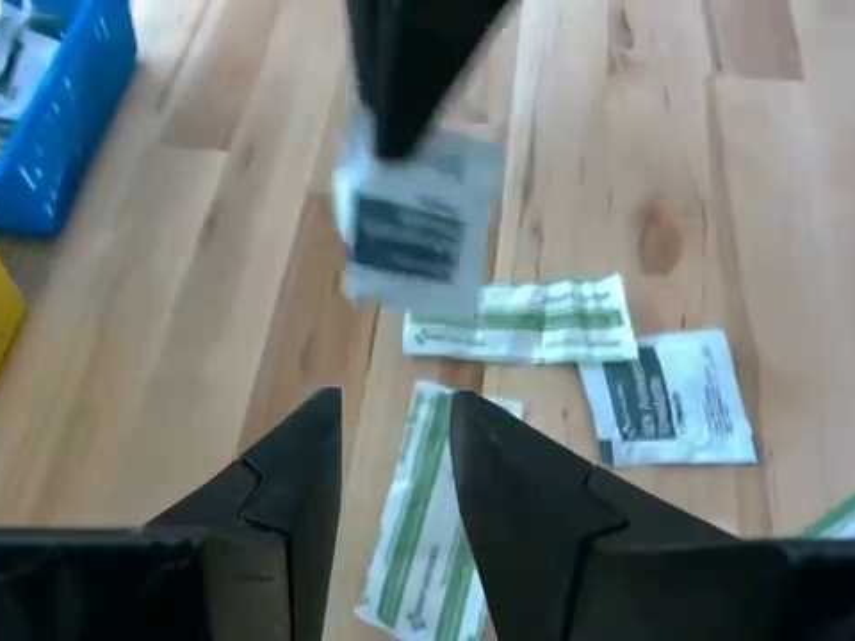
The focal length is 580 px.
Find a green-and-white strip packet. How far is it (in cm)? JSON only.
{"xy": [549, 323], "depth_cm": 22.4}
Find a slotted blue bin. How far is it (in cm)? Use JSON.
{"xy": [27, 194], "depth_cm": 23.5}
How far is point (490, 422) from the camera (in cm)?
8.9
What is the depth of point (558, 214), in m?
0.25
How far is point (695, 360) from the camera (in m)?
0.21
